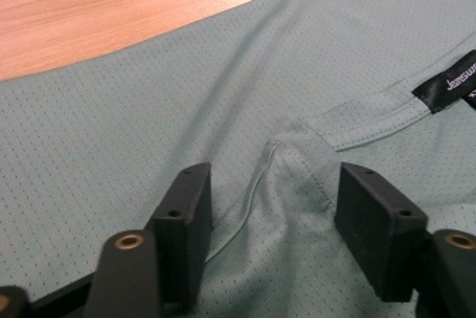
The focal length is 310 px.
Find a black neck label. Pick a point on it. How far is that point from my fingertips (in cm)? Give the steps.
Where the fingertips would meet: pixel (270, 190), depth ≈ 11.4 cm
Black neck label: pixel (451, 84), depth ≈ 14.3 cm
Forward = object depth - fingertip depth = 14.3 - 11.4 = 2.9 cm
Right of the fingertips ≈ 8.8 cm
Down from the fingertips ≈ -4.8 cm
Distance = sqrt(forward^2 + right^2 + down^2) = sqrt(2.9^2 + 8.8^2 + (-4.8)^2) = 10.4 cm
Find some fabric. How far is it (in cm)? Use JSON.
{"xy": [265, 92], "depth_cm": 13.9}
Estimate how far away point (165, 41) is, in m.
0.15
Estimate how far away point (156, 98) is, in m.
0.13
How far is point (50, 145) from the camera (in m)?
0.12
